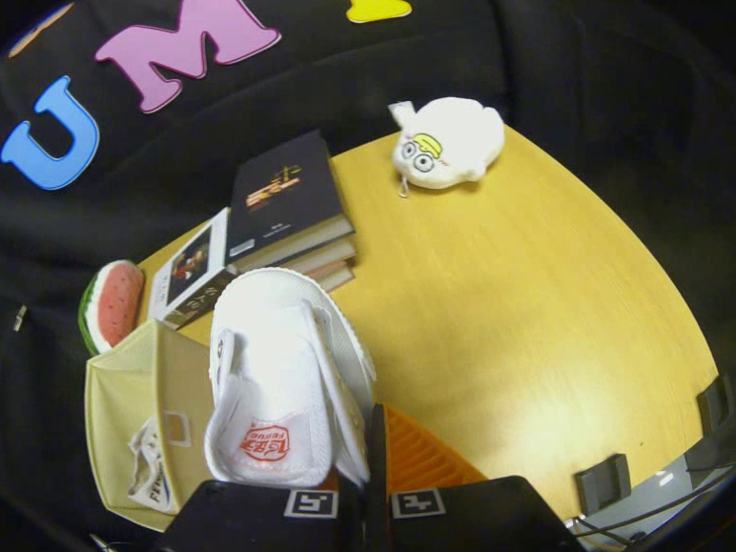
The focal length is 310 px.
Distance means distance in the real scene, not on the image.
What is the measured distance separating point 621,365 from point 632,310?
7.6 cm

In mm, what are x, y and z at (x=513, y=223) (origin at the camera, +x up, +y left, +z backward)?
(83, -198, -390)

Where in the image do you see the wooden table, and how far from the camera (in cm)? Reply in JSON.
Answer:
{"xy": [538, 309], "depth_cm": 31.6}

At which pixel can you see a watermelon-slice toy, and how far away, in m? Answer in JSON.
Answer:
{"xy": [112, 306], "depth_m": 0.492}

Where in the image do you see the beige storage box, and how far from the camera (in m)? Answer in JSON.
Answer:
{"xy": [127, 404], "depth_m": 0.307}

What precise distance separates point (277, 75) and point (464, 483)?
0.754 m

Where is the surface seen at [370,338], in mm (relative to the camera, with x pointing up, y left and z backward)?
(-89, -3, -380)

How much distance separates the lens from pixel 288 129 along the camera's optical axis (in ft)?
2.082

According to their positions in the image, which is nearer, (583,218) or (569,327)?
(569,327)

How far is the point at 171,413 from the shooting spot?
0.701 feet

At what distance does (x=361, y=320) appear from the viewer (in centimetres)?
39.9

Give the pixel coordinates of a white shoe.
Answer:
(284, 378)

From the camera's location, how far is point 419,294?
38.8cm

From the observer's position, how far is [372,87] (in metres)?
0.604

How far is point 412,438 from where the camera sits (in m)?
0.107

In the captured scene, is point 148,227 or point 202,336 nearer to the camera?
point 202,336

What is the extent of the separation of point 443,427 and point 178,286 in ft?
1.572

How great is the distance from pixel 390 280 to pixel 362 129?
0.505 metres

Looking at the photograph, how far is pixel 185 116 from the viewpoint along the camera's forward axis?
1.689ft

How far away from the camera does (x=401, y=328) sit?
0.372 m

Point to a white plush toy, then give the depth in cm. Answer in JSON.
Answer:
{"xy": [449, 144], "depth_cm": 40.0}

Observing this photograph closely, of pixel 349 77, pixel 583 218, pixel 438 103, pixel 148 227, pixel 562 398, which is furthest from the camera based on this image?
pixel 148 227
